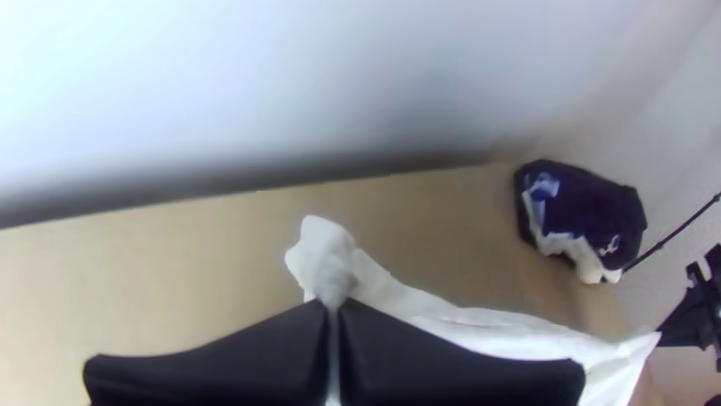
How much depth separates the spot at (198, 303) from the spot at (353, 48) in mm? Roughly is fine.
roughly 133 millimetres
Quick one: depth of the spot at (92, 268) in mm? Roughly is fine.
roughly 277 millimetres
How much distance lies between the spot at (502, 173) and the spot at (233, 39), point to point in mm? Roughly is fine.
roughly 566 millimetres
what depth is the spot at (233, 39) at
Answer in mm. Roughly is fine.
roughly 352 millimetres
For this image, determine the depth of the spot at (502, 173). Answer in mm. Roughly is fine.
roughly 699 millimetres
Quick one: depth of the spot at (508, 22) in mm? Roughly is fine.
roughly 517 millimetres
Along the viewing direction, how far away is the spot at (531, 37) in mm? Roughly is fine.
roughly 571 millimetres
